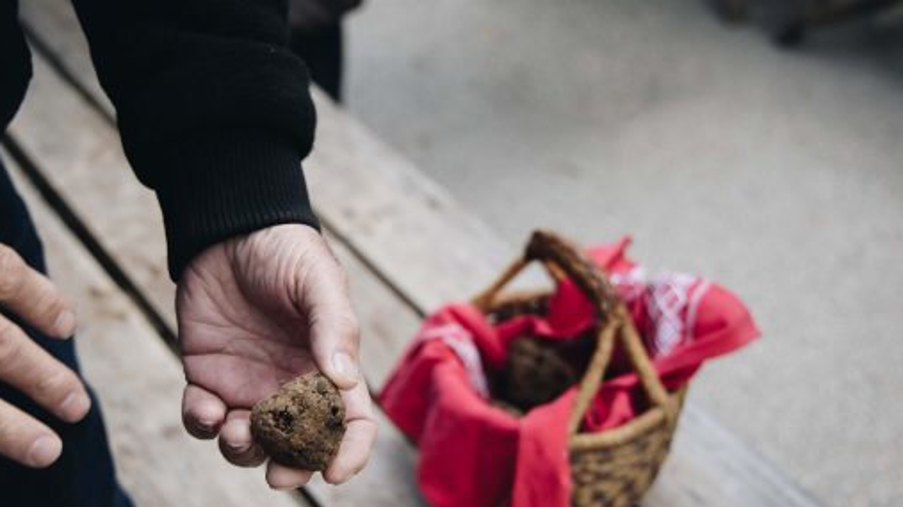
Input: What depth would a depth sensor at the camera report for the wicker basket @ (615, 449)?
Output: 41 inches
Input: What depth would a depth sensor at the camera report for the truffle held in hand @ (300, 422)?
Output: 34 inches
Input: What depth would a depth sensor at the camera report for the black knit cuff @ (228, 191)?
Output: 35 inches
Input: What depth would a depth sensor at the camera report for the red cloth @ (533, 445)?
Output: 41 inches
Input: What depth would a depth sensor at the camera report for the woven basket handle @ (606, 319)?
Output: 43 inches
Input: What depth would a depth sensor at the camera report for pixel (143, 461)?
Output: 46 inches
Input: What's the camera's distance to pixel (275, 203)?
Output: 35 inches
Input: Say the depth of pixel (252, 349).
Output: 36 inches
